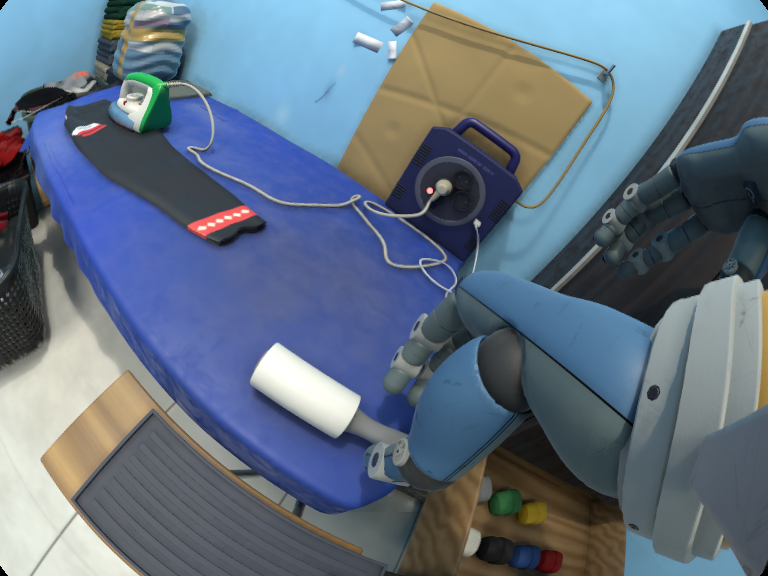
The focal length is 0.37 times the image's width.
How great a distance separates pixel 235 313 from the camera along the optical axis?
12.17 inches

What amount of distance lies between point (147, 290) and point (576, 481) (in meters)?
0.820

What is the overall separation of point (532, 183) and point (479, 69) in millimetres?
300

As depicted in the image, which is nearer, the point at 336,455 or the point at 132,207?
the point at 336,455

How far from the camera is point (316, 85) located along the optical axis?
64.7 cm

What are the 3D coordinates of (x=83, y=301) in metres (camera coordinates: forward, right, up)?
(0.575, -1.009, -0.045)

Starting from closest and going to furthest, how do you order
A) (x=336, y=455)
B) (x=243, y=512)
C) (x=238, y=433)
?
1. (x=243, y=512)
2. (x=238, y=433)
3. (x=336, y=455)

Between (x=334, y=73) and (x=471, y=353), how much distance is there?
80.6cm

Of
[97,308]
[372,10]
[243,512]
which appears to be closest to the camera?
[243,512]

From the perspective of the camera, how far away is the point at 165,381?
0.814 ft

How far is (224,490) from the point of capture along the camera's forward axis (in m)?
0.178

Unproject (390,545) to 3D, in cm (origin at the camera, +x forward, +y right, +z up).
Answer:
(60.6, 1.9, -76.5)

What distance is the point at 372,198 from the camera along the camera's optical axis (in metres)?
0.685

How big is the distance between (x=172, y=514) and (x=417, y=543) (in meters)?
0.460

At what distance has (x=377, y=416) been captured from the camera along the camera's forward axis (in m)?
0.312

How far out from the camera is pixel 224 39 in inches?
24.63

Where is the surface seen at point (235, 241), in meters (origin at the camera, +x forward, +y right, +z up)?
(0.380, -0.220, 0.069)

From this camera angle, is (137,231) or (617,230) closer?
(617,230)

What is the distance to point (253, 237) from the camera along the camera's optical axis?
40.4 centimetres

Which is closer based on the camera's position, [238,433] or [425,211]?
[238,433]

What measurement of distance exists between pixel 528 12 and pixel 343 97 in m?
0.530

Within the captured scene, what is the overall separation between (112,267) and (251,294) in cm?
20.0

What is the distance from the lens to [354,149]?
70.1cm
